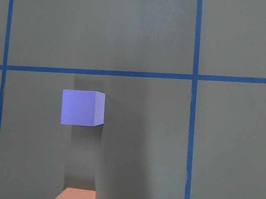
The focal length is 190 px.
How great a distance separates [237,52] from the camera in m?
0.366

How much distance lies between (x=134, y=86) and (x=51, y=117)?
0.608 feet

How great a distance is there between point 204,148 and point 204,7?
274mm

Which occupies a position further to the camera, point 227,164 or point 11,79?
point 11,79

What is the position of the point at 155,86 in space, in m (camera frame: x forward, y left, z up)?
(0.379, -0.045, 0.024)

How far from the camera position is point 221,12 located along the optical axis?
37.2cm

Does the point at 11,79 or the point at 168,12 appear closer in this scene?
the point at 168,12

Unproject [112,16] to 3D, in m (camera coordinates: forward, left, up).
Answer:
(0.394, 0.042, 0.169)

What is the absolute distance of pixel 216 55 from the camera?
1.213ft

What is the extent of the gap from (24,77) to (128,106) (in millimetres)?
233

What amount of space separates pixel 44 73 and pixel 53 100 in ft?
0.200

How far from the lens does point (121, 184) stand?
378 mm

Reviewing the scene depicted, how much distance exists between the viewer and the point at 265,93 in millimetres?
358

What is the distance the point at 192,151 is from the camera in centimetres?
36.7

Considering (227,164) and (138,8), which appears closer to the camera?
(227,164)

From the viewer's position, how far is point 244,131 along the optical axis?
0.359 m

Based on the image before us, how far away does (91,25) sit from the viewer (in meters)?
0.398
